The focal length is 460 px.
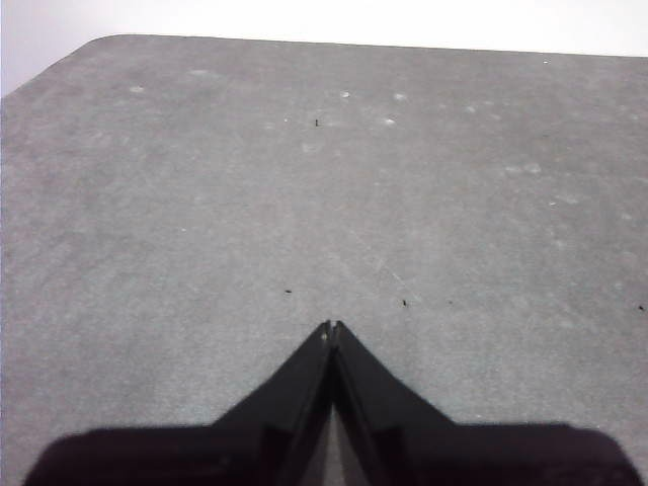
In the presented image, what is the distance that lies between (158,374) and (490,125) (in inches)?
16.13

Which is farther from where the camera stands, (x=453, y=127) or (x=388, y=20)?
(x=388, y=20)

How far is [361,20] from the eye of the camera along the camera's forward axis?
2.245 ft

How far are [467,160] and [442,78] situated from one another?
0.216 m

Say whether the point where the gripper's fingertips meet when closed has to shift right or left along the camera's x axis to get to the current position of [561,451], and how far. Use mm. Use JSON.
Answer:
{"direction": "right", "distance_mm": 27}

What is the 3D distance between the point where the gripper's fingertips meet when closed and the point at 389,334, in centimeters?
13.7

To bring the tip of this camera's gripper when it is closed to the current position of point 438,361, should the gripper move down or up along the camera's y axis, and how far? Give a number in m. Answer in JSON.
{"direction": "down", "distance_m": 0.037}

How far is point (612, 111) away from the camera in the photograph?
1.729 feet

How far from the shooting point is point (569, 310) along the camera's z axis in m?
0.283

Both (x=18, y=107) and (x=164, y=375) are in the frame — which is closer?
(x=164, y=375)

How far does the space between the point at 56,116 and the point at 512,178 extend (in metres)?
0.453

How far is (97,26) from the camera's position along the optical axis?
678 mm

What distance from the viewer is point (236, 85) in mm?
557

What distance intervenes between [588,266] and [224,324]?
24.5 cm

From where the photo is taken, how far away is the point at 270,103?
1.693ft

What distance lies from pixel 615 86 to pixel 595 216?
331 mm

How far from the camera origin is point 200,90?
539mm

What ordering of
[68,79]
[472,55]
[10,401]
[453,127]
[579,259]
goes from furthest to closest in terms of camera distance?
[472,55], [68,79], [453,127], [579,259], [10,401]

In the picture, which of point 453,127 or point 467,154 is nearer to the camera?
point 467,154

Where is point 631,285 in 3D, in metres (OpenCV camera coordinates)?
(0.197, 0.027, 0.303)

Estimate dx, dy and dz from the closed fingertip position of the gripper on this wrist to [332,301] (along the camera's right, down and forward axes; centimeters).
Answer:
(0.1, 0.9, 15.0)

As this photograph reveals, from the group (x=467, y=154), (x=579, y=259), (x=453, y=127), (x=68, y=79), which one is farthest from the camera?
(x=68, y=79)

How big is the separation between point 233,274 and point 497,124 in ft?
1.129

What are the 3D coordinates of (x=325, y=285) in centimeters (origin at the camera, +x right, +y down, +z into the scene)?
(-0.4, 2.6, 29.3)

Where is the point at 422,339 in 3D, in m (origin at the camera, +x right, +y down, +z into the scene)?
(0.052, 0.055, 0.261)

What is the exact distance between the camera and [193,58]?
62.6 centimetres

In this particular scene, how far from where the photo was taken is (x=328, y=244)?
325 millimetres
